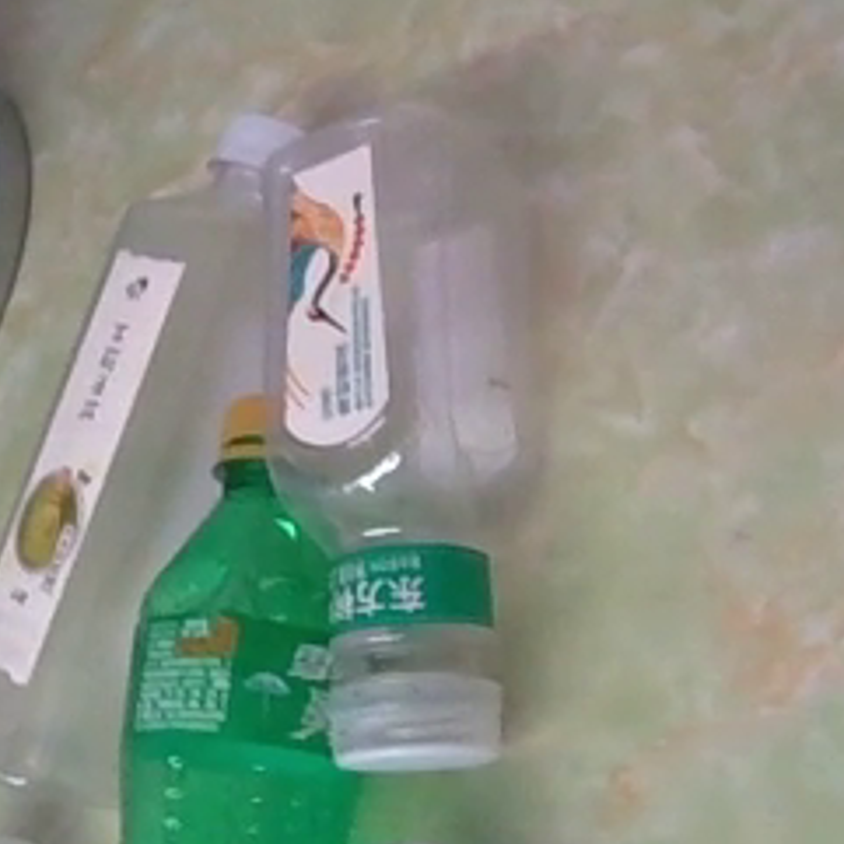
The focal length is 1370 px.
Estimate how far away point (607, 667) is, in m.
0.326
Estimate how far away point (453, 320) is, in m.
0.334
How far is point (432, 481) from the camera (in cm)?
31.7
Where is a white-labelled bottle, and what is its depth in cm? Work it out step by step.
Location: (169, 348)
Edge pixels: (14, 783), (245, 118)
Span in the image = √((245 − 14)² + (783 − 118)²) = 704 px
True span ≈ 20.0 cm
Distance from the camera = focal length × true span / span in the image = 1370 × 20.0 / 704 = 38.9 cm
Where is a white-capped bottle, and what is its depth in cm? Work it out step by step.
Location: (393, 208)
Edge pixels: (392, 110), (411, 768)
Span in the image = √((411 − 392)² + (768 − 110)²) = 658 px
True span ≈ 16.0 cm
Distance from the camera = focal length × true span / span in the image = 1370 × 16.0 / 658 = 33.3 cm
